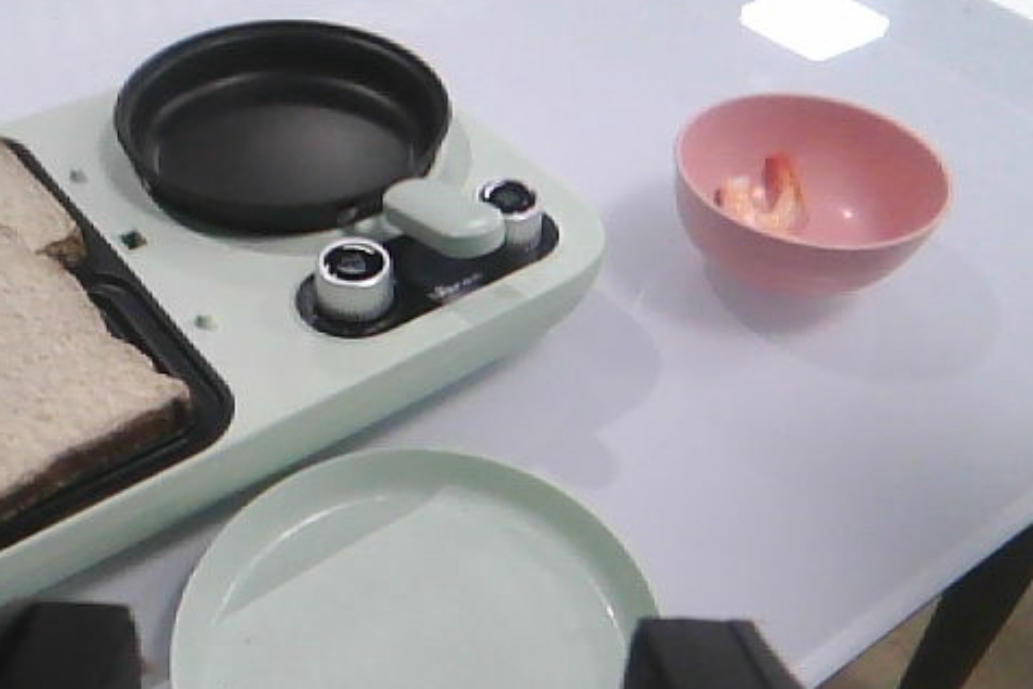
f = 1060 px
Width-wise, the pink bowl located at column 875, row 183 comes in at 13 centimeters.
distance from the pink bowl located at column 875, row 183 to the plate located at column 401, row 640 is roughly 36 centimeters
